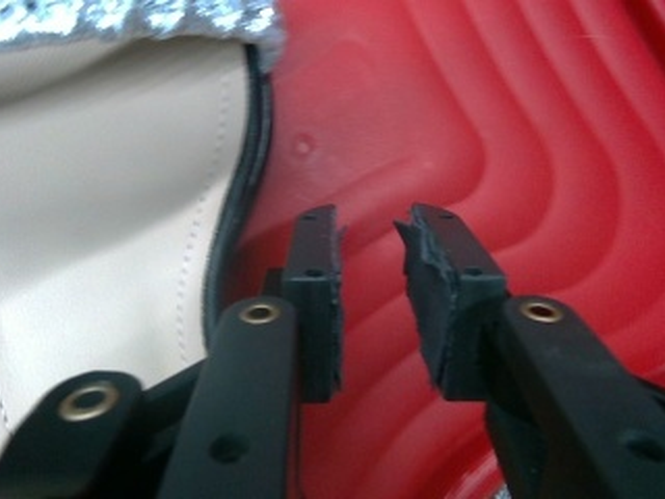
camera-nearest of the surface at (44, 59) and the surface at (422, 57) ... the surface at (44, 59)
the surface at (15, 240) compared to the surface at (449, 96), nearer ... the surface at (15, 240)
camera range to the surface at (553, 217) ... 15 cm
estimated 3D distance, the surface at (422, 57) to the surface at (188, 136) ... 8 cm
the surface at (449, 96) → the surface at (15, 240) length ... 14 cm
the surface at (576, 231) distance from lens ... 16 cm
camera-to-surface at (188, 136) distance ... 12 cm
